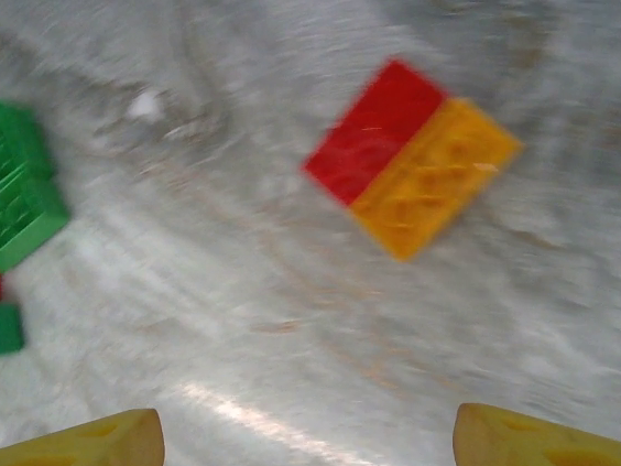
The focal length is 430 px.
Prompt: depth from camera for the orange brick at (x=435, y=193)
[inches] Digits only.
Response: 6.9

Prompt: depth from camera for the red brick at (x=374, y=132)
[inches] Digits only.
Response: 7.3

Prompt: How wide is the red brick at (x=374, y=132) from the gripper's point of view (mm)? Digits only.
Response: 29

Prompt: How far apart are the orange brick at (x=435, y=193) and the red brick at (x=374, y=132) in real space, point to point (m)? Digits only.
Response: 0.037

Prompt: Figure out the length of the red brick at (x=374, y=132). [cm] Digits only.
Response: 6.1

